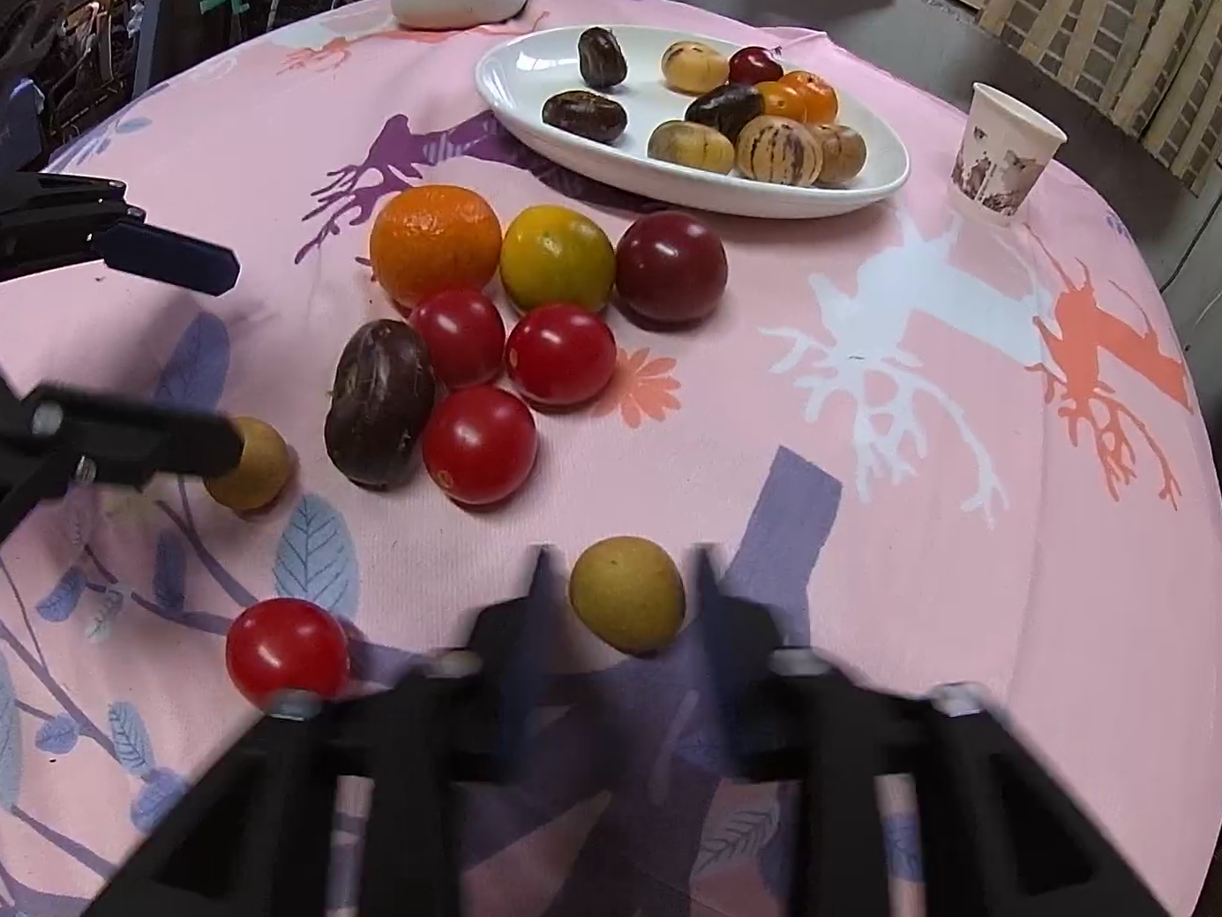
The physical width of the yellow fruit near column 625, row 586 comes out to 1.1 inches.
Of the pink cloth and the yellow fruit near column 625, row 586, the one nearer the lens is the yellow fruit.
